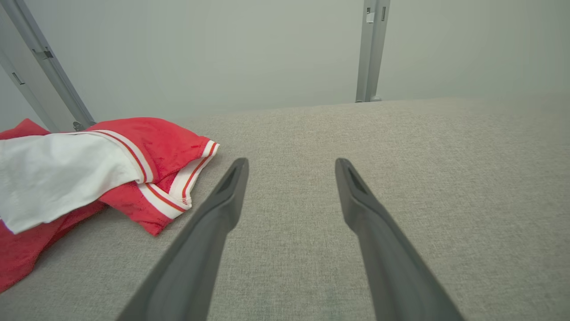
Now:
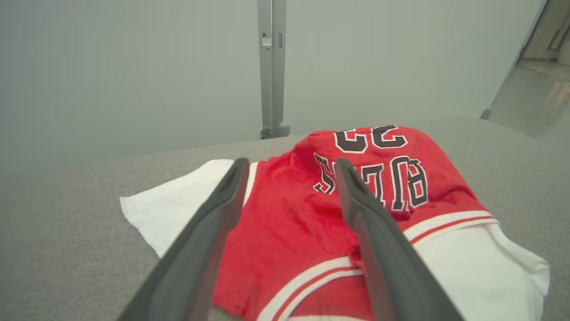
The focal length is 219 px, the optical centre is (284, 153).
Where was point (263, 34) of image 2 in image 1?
[368, 9]
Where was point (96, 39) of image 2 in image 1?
[232, 22]
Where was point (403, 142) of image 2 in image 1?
moved
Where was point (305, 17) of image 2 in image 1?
out of view
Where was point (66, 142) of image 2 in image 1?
[201, 105]
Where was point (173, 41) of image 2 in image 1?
[288, 21]
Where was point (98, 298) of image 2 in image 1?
[269, 178]
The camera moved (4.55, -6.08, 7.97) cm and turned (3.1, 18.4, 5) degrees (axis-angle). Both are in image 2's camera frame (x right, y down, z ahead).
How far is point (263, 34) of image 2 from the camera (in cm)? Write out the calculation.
Same point in image 1: (368, 9)
Lens distortion: small
Corrected for the turn = (368, 9) rotated by (-3.1, -18.4, -5) degrees = (282, 30)
Parallax in x = 282 - 263 = 19 px
Pixels from centre = 282 - 284 = -2 px
Depth = (focal length * move right - pixels from centre * move ahead) / parallax = (219 * 4.55 - (-2) * 7.97) / 19 = (996.45 - (-15.94)) / 19 = 1012.39 / 19 = 53.3 cm
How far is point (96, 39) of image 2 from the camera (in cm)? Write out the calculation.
Same point in image 1: (232, 22)
Lens distortion: too large to triangulate
Estimated depth ≈ 42.5 cm
